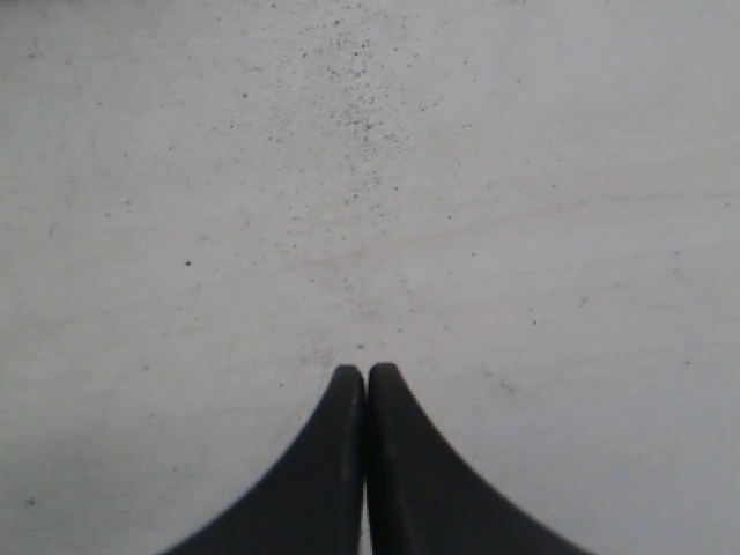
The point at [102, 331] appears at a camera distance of 0.165 meters.
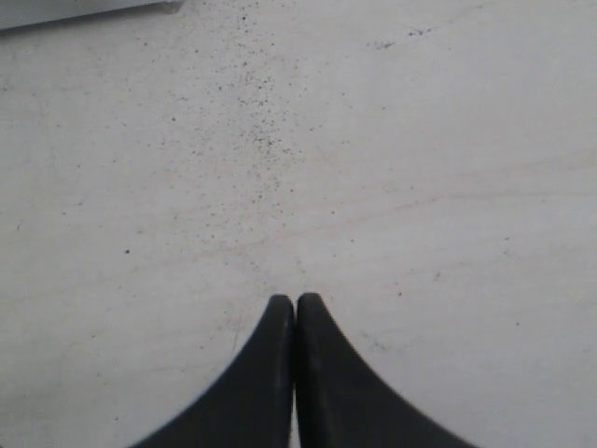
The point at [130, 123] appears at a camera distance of 0.188 meters.
